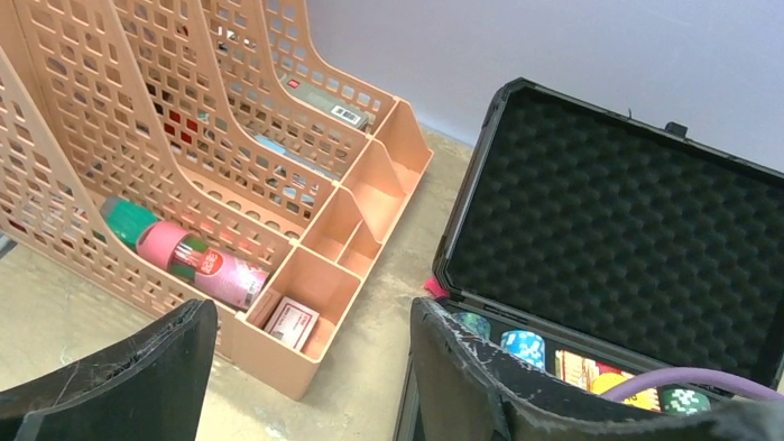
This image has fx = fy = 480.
Input: Is the case at column 621, row 246 left or right of the gripper, and by how much? No need to be exact.
Output: Right 28 centimetres
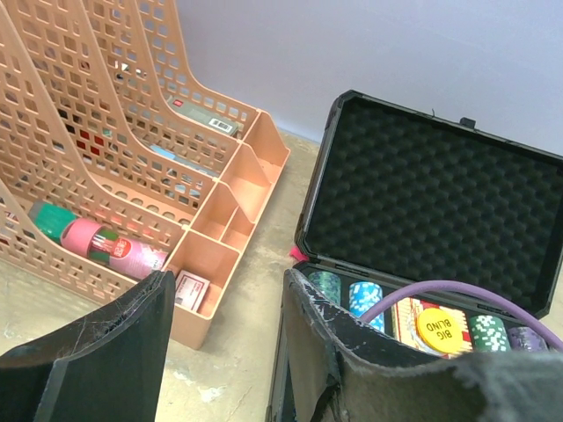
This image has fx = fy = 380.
Input: Is the case at column 440, row 201 left or right of the gripper, and by how much? No need to be exact.
Output: Right 25 centimetres
